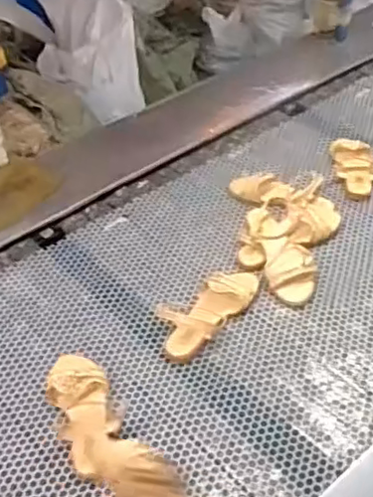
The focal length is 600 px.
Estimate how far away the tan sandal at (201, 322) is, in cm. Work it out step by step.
Edges: (163, 344), (260, 287)
Actual span ≈ 21.7 cm
Apparent span = sqrt((260 - 163)^2 + (344 - 287)^2) = 113 px
Distance = focal length * actual span / apparent span = 600 * 21.7 / 113 = 115.2 cm
